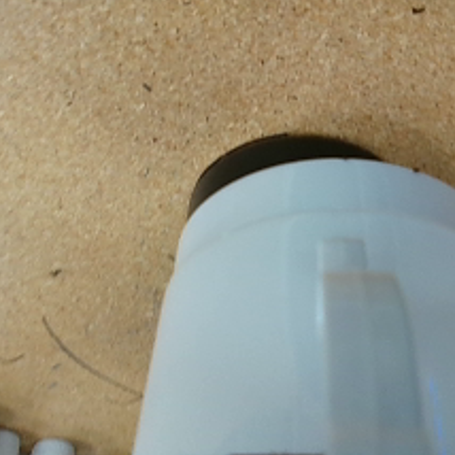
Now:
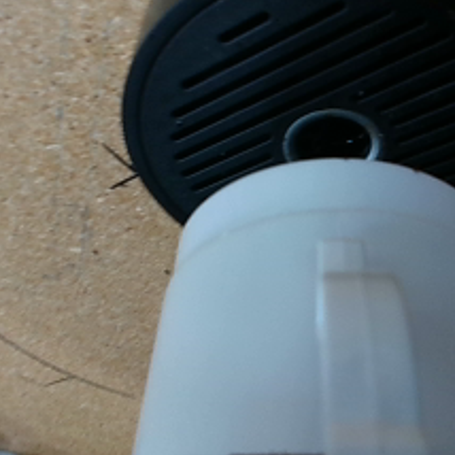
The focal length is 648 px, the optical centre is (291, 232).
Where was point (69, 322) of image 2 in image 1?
[143, 358]
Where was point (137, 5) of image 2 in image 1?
[187, 189]
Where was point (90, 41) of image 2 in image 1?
[162, 206]
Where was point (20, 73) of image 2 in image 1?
[122, 223]
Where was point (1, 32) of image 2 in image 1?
[112, 206]
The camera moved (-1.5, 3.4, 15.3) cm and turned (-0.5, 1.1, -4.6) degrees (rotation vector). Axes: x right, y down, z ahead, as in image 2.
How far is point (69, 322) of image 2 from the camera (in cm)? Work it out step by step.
Match in image 1: (143, 358)
Lens distortion: small
Corrected for the turn = (143, 358) rotated by (0.5, -1.1, 4.6) degrees = (121, 340)
Shift in x = 121 - 69 = 52 px
Pixels from centre = 121 - 291 = -170 px
Depth = (focal length · move right - pixels from centre · move ahead) / shift = (648 · (-1.5) - (-170) · 15.3) / 52 = (-972 - (-2601)) / 52 = 1629 / 52 = 31.3 cm
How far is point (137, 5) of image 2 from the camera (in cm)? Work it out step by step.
Match in image 1: (187, 189)
Lens distortion: small
Corrected for the turn = (187, 189) rotated by (0.5, -1.1, 4.6) degrees = (178, 174)
Shift in y = 174 - 5 = 169 px
Pixels from centre = 174 - 232 = -58 px
Depth = (focal length · move down - pixels from centre · move ahead) / shift = (648 · 3.4 - (-58) · 15.3) / 169 = (2203.2 - (-887.4)) / 169 = 3090.6 / 169 = 18.3 cm
